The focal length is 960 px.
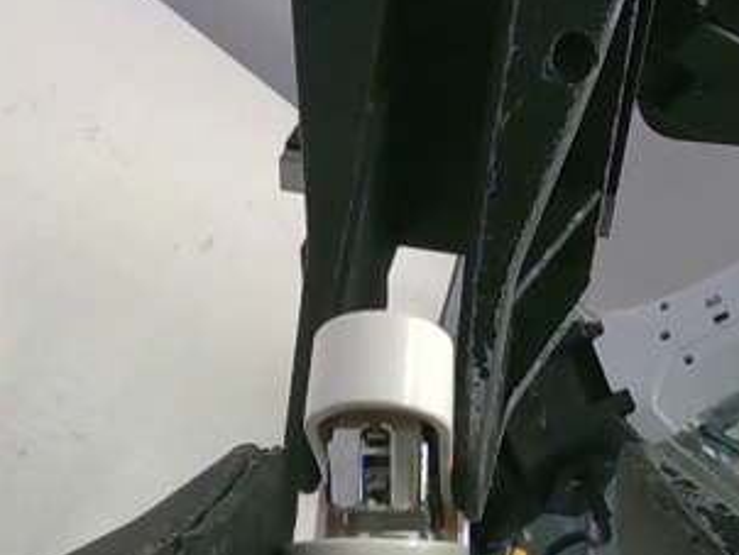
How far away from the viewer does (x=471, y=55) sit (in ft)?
0.586

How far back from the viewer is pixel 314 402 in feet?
0.454

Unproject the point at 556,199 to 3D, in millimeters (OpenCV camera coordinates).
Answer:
(39, -16, 196)

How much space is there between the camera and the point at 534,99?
0.529 feet

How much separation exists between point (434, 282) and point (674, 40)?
1.534ft

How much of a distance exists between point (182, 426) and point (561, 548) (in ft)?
0.817

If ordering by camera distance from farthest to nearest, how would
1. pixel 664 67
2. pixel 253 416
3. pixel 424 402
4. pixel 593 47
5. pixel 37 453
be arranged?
pixel 253 416 → pixel 37 453 → pixel 664 67 → pixel 593 47 → pixel 424 402

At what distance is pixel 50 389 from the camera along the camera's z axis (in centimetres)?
47.0

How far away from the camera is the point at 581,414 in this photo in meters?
0.489

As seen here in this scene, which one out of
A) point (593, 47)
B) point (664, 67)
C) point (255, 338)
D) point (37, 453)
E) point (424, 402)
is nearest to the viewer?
point (424, 402)

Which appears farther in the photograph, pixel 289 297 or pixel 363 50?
pixel 289 297

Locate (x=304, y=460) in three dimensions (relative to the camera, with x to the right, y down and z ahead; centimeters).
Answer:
(-1.0, 2.9, 15.1)

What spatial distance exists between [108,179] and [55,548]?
24.3 cm

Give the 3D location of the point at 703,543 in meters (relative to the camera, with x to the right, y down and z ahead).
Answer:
(0.035, 0.028, 0.096)

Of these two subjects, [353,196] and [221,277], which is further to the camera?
[221,277]

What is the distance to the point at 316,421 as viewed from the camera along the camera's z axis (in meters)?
0.138

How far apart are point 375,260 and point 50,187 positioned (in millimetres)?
410

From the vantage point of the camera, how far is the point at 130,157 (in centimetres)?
61.3

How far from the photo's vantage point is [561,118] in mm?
161

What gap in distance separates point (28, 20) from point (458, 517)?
0.575m

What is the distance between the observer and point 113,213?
1.878 ft

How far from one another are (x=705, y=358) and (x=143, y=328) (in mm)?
297

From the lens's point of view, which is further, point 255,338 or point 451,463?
point 255,338
